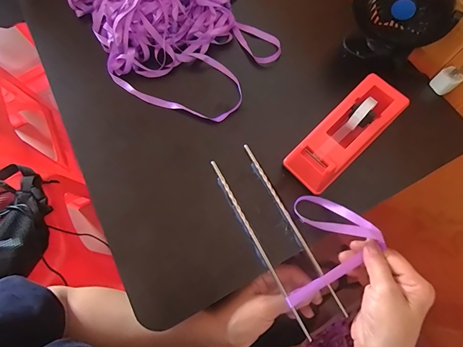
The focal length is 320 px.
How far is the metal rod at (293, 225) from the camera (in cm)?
37.9
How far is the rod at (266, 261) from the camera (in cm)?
37.2
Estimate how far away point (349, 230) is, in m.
0.357
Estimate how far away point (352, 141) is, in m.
0.354
